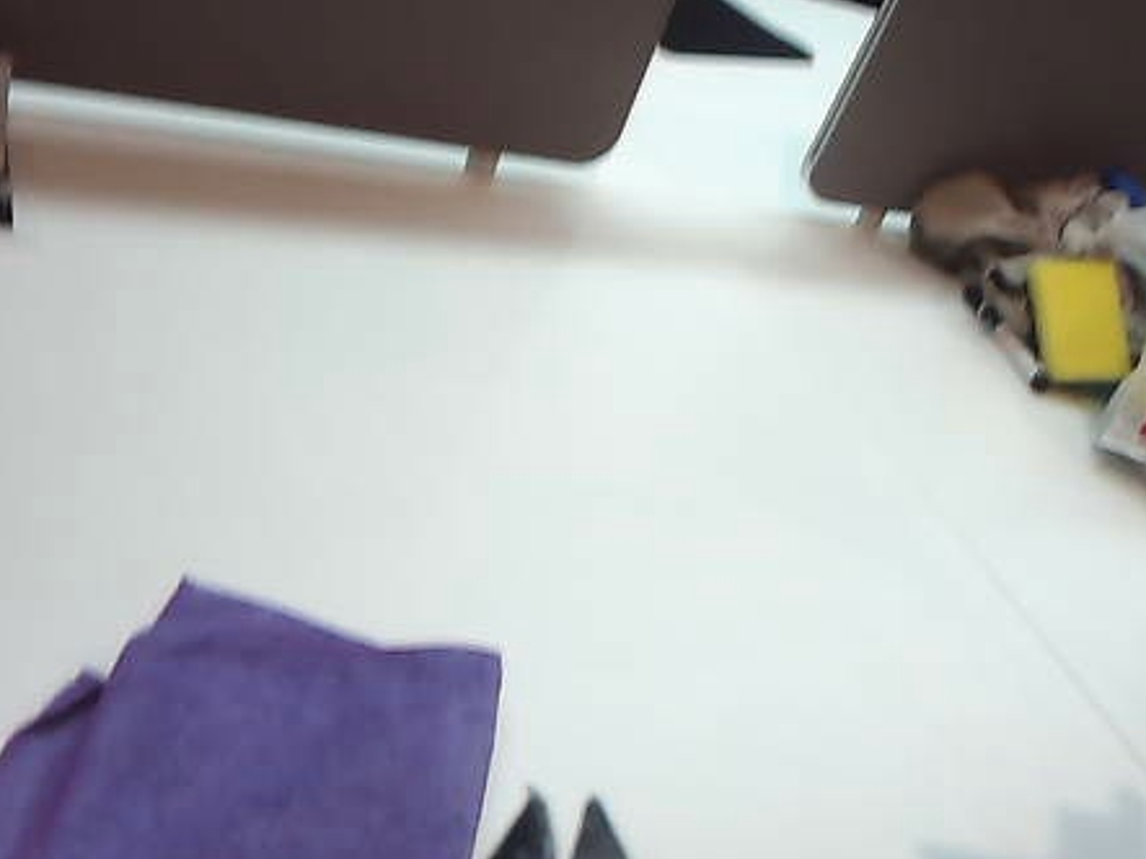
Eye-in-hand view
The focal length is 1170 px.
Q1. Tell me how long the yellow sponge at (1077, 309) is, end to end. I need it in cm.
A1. I'd put the yellow sponge at (1077, 309) at 11 cm.

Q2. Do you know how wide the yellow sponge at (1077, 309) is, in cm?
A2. Just about 7 cm.

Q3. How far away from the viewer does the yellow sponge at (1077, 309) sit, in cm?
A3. Looks like 98 cm.

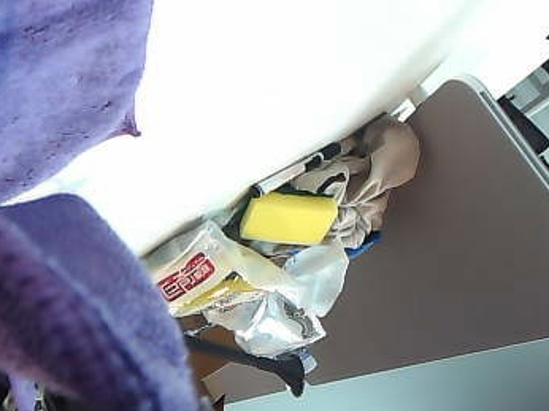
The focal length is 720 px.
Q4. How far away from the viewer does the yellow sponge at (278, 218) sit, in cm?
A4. Looks like 86 cm.

